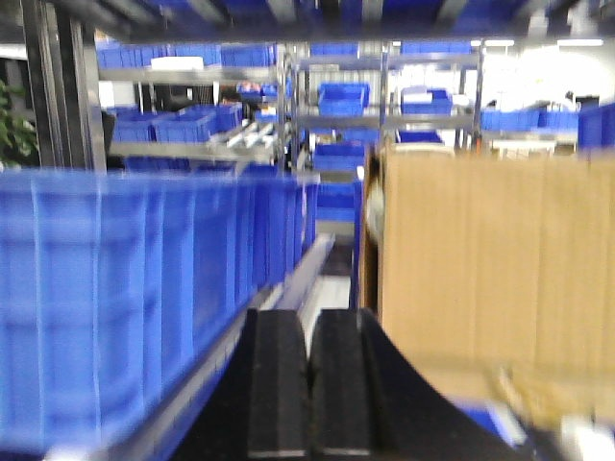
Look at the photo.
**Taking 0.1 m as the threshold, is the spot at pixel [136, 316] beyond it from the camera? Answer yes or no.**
Yes

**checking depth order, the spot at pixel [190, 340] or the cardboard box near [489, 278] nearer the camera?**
The cardboard box near [489, 278], it seems.

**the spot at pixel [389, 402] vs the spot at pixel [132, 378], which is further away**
The spot at pixel [132, 378] is the farther one.

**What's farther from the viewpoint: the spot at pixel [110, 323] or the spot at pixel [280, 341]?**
The spot at pixel [110, 323] is the farther one.

